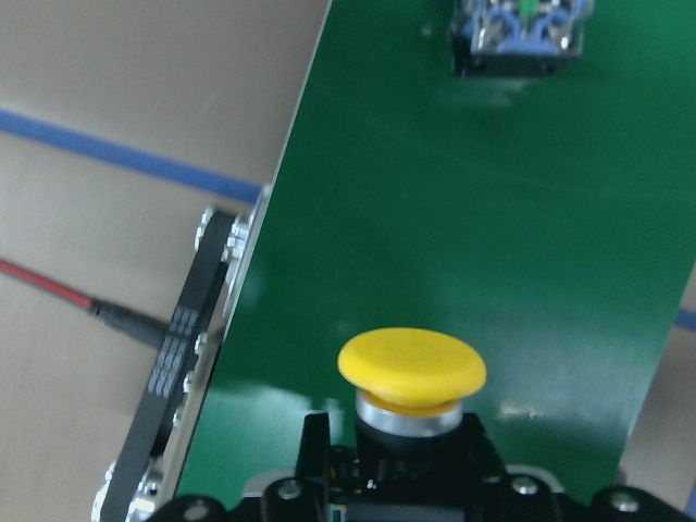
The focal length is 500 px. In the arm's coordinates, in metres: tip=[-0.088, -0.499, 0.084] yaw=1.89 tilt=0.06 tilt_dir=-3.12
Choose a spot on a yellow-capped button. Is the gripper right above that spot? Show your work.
Yellow-capped button: pixel (414, 369)
Going straight down, the gripper lands at: (385, 420)
Gap right in the picture ≈ 0.002 m
Gap up in the picture ≈ 0.036 m
Picture right, in the arm's axes = (cos(yaw), sin(yaw)) = (cos(1.89), sin(1.89)) = (-0.314, 0.949)
Picture up, in the arm's axes = (-sin(yaw), cos(yaw)) = (-0.949, -0.314)
Move = gap right × picture right + gap up × picture up = 0.002 × (-0.314, 0.949) + 0.036 × (-0.949, -0.314) = (-0.035, -0.009) m
Target = tip + move = (-0.088, -0.499) + (-0.035, -0.009) = (-0.123, -0.508) m
Distance to move = √((-0.035)² + (-0.009)²) = 0.036 m
Lined up (within 0.02 m)? 0.036 ≥ 0.02, so no
